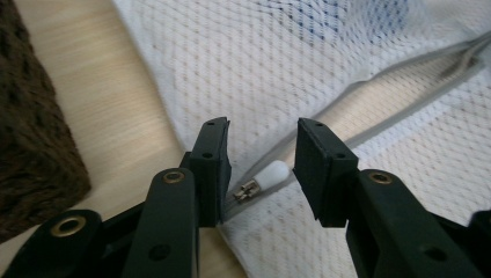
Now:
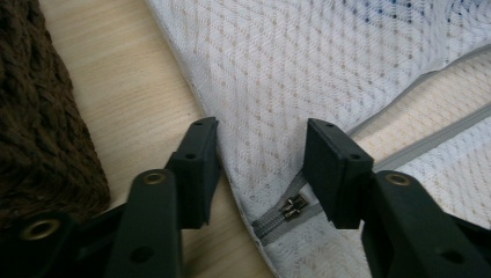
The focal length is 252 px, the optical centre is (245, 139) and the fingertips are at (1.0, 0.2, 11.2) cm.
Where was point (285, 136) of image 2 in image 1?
[244, 135]
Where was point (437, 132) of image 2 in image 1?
[365, 131]
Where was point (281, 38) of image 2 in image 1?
[237, 51]
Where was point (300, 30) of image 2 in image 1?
[253, 43]
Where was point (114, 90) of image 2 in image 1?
[92, 97]
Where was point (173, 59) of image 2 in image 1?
[145, 70]
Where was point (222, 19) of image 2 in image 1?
[186, 38]
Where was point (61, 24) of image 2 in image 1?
[42, 38]
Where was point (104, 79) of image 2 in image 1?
[83, 87]
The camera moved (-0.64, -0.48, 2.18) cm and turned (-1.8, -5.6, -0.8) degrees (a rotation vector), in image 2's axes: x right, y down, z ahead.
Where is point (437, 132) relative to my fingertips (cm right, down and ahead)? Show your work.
Match in image 1: (365, 131)
Lens distortion: small
Without the rotation = (365, 131) rotated by (1.8, 5.6, 0.8) degrees = (397, 124)
Parallax in x = 397 − 437 = -40 px
Pixels from centre = 397 − 245 = 152 px
Depth = (focal length × move right − pixels from centre × move ahead) ÷ parallax = (252 × (-0.64) − 152 × 2.18) ÷ (-40) = (-161.28 − 331.36) ÷ (-40) = -492.64 ÷ (-40) = 12.3 cm
Right of the camera = (x − centre x) × depth ÷ focal length = (437 − 245) × 12.3 ÷ 252 = 9.4 cm
Down from the camera = (y − centre y) × depth ÷ focal length = (132 − 139) × 12.3 ÷ 252 = -0.3 cm
Offset = (right, down, depth) − fingertips = (9.4, -0.3, 12.3) − (1.0, 0.2, 11.2) = (8.4, -0.5, 1.1) cm
Would the fingertips close on that exact spot? no
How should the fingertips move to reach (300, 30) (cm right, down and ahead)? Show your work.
Match in image 1: (253, 43)
Lens distortion: small
Without the rotation = (253, 43) rotated by (1.8, 5.6, 0.8) degrees = (280, 33)
Parallax in x = 280 − 300 = -20 px
Pixels from centre = 280 − 245 = 35 px
Depth = (focal length × move right − pixels from centre × move ahead) ÷ parallax = (252 × (-0.64) − 35 × 2.18) ÷ (-20) = (-161.28 − 76.3) ÷ (-20) = -237.58 ÷ (-20) = 11.9 cm
Right of the camera = (x − centre x) × depth ÷ focal length = (300 − 245) × 11.9 ÷ 252 = 2.6 cm
Down from the camera = (y − centre y) × depth ÷ focal length = (30 − 139) × 11.9 ÷ 252 = -5.1 cm
Offset = (right, down, depth) − fingertips = (2.6, -5.1, 11.9) − (1.0, 0.2, 11.2) = (1.6, -5.3, 0.7) cm
Would the fingertips close on that exact spot? no
